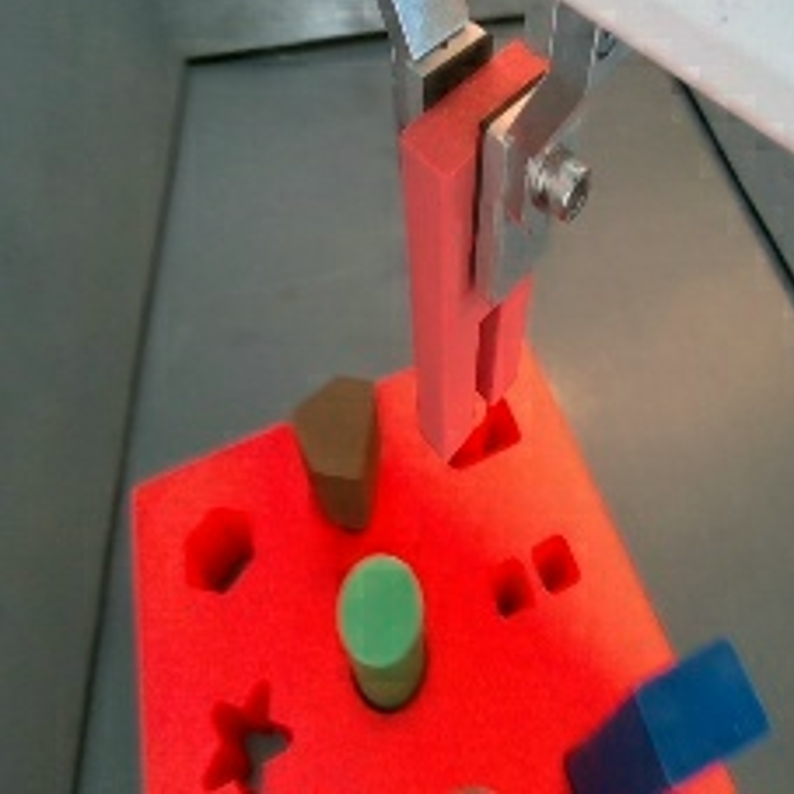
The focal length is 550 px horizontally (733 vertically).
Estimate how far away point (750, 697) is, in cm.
15.0
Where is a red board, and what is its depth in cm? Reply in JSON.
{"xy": [540, 617], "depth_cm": 25.9}
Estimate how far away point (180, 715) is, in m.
0.239
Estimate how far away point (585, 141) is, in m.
0.508
